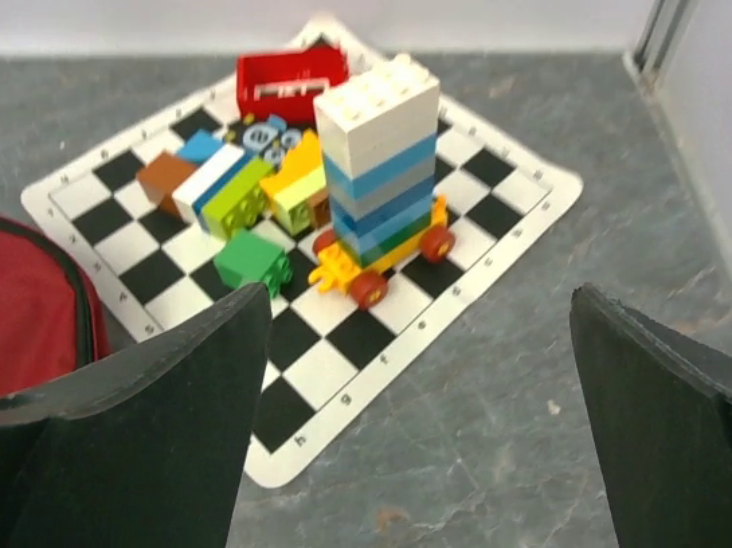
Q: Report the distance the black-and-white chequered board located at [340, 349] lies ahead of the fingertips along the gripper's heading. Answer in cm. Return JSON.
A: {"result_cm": 10.5}
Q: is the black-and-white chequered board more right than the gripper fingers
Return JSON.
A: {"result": false}
